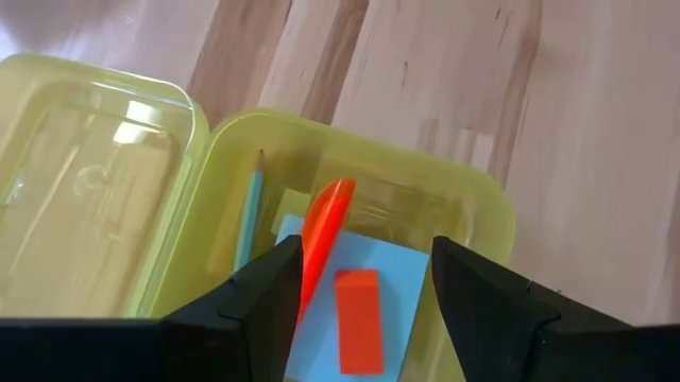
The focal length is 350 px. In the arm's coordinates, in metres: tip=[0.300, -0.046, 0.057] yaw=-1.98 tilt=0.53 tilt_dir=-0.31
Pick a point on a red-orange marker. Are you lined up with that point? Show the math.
Red-orange marker: pixel (323, 229)
Spot straight below the gripper: (370, 255)
Gap right in the picture ≈ -0.023 m
Gap up in the picture ≈ 0.012 m
Picture right, in the arm's axes = (cos(yaw), sin(yaw)) = (cos(-1.98), sin(-1.98)) = (-0.398, -0.917)
Picture up, in the arm's axes = (-sin(yaw), cos(yaw)) = (0.917, -0.398)
Move = gap right · picture right + gap up · picture up = -0.023 · (-0.398, -0.917) + 0.012 · (0.917, -0.398) = (0.020, 0.016) m
Goal = tip + move = (0.300, -0.046) + (0.020, 0.016) = (0.320, -0.030) m
Length of the move = √(0.020² + 0.016²) = 0.026 m
Lined up (within 0.02 m)? 0.026 ≥ 0.02, so no
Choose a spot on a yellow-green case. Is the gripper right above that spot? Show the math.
Yellow-green case: pixel (351, 159)
Spot straight below the gripper: (370, 255)
Gap right in the picture ≈ -0.010 m
Gap up in the picture ≈ 0.052 m
Picture right, in the arm's axes = (cos(yaw), sin(yaw)) = (cos(-1.98), sin(-1.98)) = (-0.398, -0.917)
Picture up, in the arm's axes = (-sin(yaw), cos(yaw)) = (0.917, -0.398)
Move = gap right · picture right + gap up · picture up = -0.010 · (-0.398, -0.917) + 0.052 · (0.917, -0.398) = (0.052, -0.012) m
Goal = tip + move = (0.300, -0.046) + (0.052, -0.012) = (0.352, -0.058) m
Length of the move = √(0.052² + (-0.012)²) = 0.053 m
Lined up (within 0.02 m)? 0.053 ≥ 0.02, so no
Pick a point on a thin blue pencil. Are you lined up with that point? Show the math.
Thin blue pencil: pixel (252, 216)
Spot straight below the gripper: (370, 255)
Gap right in the picture ≈ -0.063 m
Gap up in the picture ≈ 0.020 m
Picture right, in the arm's axes = (cos(yaw), sin(yaw)) = (cos(-1.98), sin(-1.98)) = (-0.398, -0.917)
Picture up, in the arm's axes = (-sin(yaw), cos(yaw)) = (0.917, -0.398)
Move = gap right · picture right + gap up · picture up = -0.063 · (-0.398, -0.917) + 0.020 · (0.917, -0.398) = (0.043, 0.050) m
Goal = tip + move = (0.300, -0.046) + (0.043, 0.050) = (0.343, 0.004) m
Length of the move = √(0.043² + 0.050²) = 0.066 m
Lined up (within 0.02 m)? 0.066 ≥ 0.02, so no
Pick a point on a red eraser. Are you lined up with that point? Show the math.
Red eraser: pixel (357, 320)
Spot straight below the gripper: (370, 255)
Gap right in the picture ≈ -0.007 m
Gap up in the picture ≈ -0.032 m
Picture right, in the arm's axes = (cos(yaw), sin(yaw)) = (cos(-1.98), sin(-1.98)) = (-0.398, -0.917)
Picture up, in the arm's axes = (-sin(yaw), cos(yaw)) = (0.917, -0.398)
Move = gap right · picture right + gap up · picture up = -0.007 · (-0.398, -0.917) + (-0.032) · (0.917, -0.398) = (-0.027, 0.019) m
Goal = tip + move = (0.300, -0.046) + (-0.027, 0.019) = (0.273, -0.027) m
Length of the move = √((-0.027)² + 0.019²) = 0.033 m
Lined up (within 0.02 m)? 0.033 ≥ 0.02, so no
